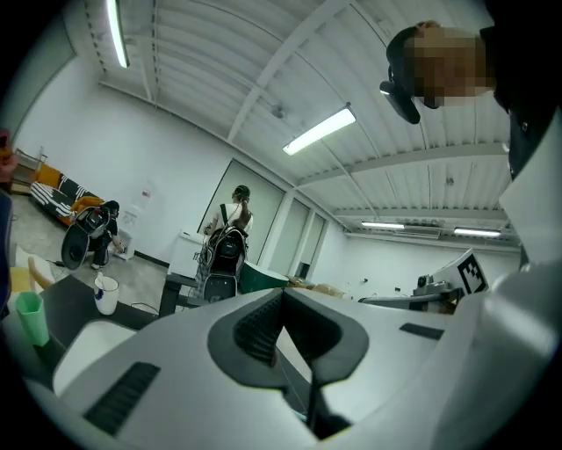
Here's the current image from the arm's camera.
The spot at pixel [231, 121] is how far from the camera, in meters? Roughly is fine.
Approximately 1.97 m
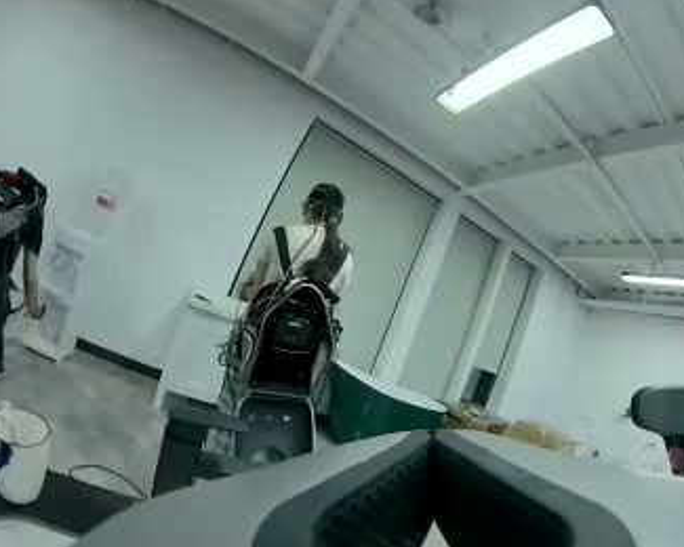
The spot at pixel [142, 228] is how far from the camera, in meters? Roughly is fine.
Approximately 2.32 m
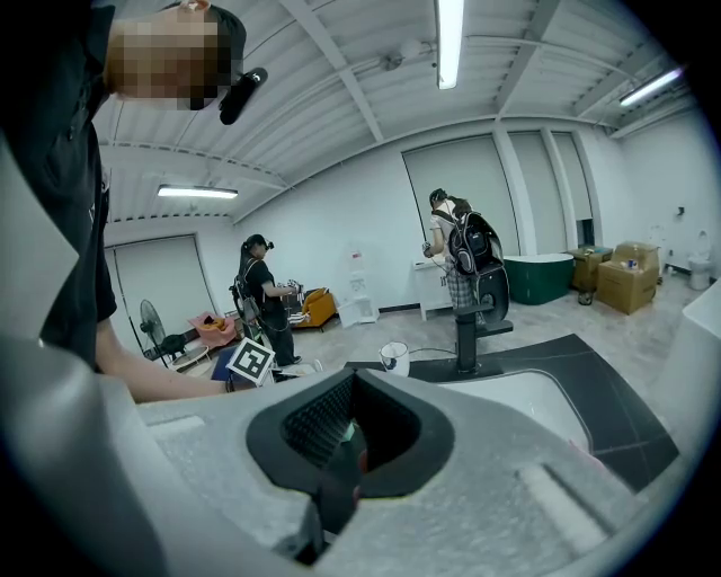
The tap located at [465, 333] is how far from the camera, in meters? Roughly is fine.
Approximately 0.38 m
